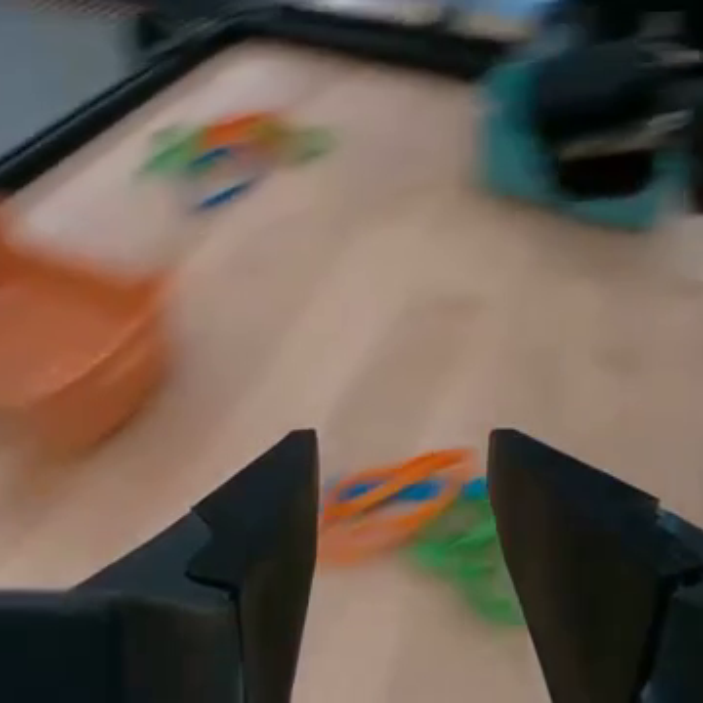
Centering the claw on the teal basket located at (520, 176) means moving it 11.0 centimetres right and 2.4 centimetres up.
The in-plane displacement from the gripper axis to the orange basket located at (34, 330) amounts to 19.1 centimetres left and 5.5 centimetres down.
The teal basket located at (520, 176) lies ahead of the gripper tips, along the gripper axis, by 36.0 centimetres.
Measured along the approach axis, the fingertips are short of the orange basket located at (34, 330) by 25.1 centimetres.
